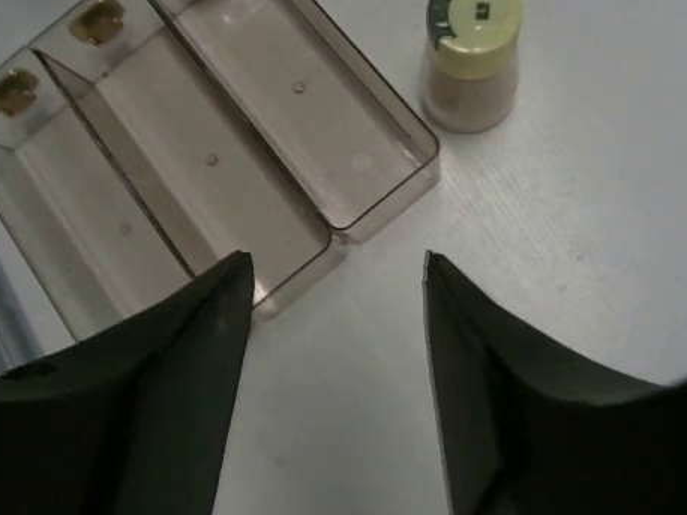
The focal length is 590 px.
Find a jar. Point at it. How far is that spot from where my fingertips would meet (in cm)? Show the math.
Where the fingertips would meet: pixel (338, 266), depth ≈ 14.9 cm
Jar: pixel (474, 11), depth ≈ 29.0 cm
Ahead = object depth - fingertip depth = 29.0 - 14.9 = 14.1 cm
Right of the fingertips ≈ 6.1 cm
Down from the fingertips ≈ -11.1 cm
Distance = √(ahead² + right² + down²) = √(14.1² + 6.1² + (-11.1)²) = 19.0 cm
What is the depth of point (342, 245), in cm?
38.5
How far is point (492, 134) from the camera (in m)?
0.387
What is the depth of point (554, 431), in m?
0.063
